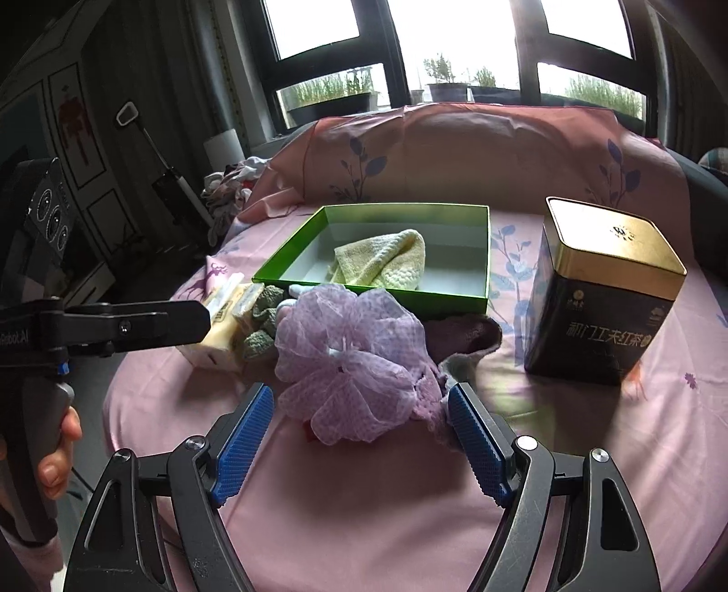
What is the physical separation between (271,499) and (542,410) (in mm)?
254

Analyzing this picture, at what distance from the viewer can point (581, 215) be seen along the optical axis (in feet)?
0.565

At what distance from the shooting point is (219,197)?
2.323 ft

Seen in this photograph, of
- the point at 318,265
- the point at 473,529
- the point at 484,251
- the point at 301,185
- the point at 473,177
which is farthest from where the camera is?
the point at 301,185

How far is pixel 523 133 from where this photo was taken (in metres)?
0.429

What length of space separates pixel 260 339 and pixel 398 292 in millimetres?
147

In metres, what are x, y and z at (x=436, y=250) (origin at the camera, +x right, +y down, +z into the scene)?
(0.115, -0.095, 0.419)

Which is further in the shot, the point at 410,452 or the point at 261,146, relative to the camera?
the point at 261,146

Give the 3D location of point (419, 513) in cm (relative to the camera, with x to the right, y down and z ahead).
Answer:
(4.4, 15.4, 17.1)

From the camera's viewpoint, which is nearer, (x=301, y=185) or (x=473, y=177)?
(x=473, y=177)

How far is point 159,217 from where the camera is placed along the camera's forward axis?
1.726m

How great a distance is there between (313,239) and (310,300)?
265 millimetres

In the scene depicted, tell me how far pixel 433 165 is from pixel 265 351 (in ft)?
1.682

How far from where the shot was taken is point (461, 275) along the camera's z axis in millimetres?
365

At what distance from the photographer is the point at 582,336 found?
18.2 cm

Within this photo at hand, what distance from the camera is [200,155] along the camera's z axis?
3.915 ft

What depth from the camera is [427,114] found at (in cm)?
51.3

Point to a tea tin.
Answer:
[605, 291]
